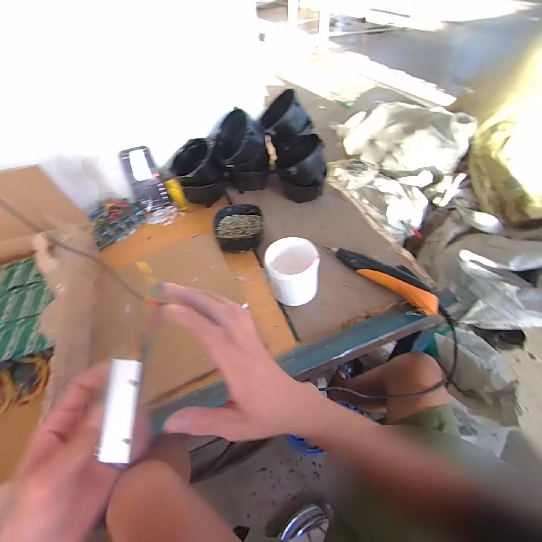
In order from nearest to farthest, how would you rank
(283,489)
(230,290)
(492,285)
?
(230,290), (283,489), (492,285)

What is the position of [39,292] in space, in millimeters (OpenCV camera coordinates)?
(-446, 42, 545)

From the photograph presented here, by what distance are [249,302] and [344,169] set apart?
4.495 ft

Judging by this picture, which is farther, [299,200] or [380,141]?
[380,141]

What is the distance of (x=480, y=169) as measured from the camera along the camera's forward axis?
4.756 ft

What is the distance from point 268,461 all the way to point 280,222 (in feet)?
2.875

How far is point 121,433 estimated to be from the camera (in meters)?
0.229

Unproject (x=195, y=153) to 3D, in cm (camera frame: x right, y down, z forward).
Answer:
(-20.4, -31.7, 76.5)

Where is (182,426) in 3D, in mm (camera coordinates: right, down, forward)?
(-71, 125, 228)

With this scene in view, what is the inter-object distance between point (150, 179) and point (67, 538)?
73.0 centimetres

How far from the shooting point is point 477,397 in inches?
34.69

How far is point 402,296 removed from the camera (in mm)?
550

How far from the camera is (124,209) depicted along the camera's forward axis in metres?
0.782

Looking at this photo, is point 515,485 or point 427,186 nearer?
point 515,485

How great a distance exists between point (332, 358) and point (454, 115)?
4.974 ft

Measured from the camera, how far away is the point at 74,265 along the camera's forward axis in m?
0.525

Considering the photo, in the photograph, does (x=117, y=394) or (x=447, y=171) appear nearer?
(x=117, y=394)

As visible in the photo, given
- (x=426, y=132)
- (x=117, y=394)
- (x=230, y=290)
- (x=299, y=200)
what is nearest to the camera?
(x=117, y=394)

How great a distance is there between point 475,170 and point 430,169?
0.243 metres

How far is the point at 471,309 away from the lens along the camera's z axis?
4.056 feet

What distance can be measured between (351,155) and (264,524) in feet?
6.253

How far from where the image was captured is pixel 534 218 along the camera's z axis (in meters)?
1.339

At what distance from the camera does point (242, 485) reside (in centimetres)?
100.6
